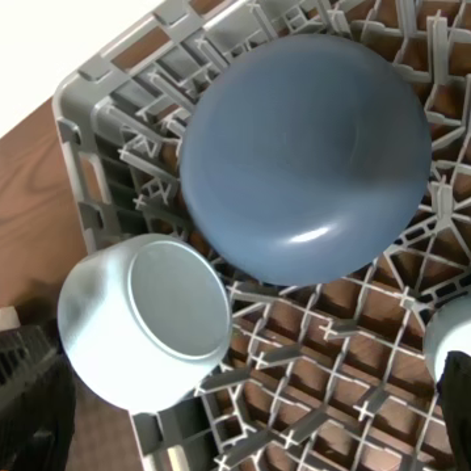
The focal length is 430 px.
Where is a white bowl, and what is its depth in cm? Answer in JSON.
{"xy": [142, 316], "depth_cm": 23.9}
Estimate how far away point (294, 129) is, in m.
0.295
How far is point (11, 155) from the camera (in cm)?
58.7
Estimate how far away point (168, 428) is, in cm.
33.3
